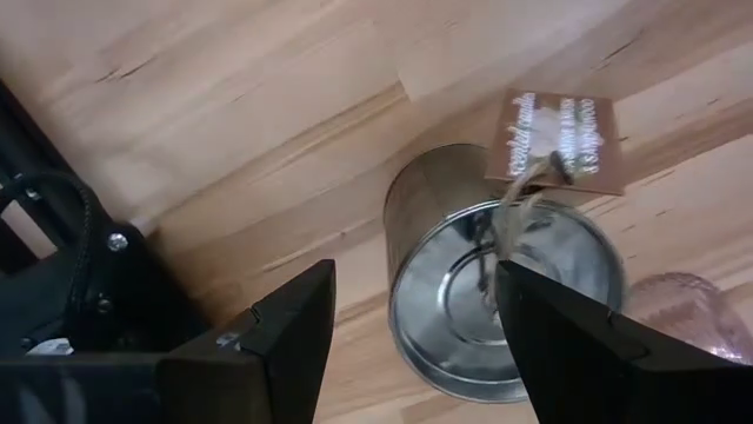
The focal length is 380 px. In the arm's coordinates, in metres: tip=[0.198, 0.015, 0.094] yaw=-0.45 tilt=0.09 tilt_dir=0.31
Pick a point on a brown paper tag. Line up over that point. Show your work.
Brown paper tag: at (559, 140)
Spot straight below the gripper: (407, 258)
Gap right in the image ≈ 0.049 m
Gap up in the image ≈ 0.037 m
Image right, in the arm's axes = (cos(yaw), sin(yaw)) = (cos(-0.45), sin(-0.45)) = (0.900, -0.435)
Image up, in the arm's axes = (-sin(yaw), cos(yaw)) = (0.435, 0.900)
Move = gap right × image right + gap up × image up = 0.049 × (0.900, -0.435) + 0.037 × (0.435, 0.900) = (0.060, 0.012) m
Goal = tip + move = (0.198, 0.015) + (0.060, 0.012) = (0.258, 0.027) m
Length of the move = √(0.060² + 0.012²) = 0.061 m
Lined up before moving (within 0.02 m)? 0.061 ≥ 0.02, so no
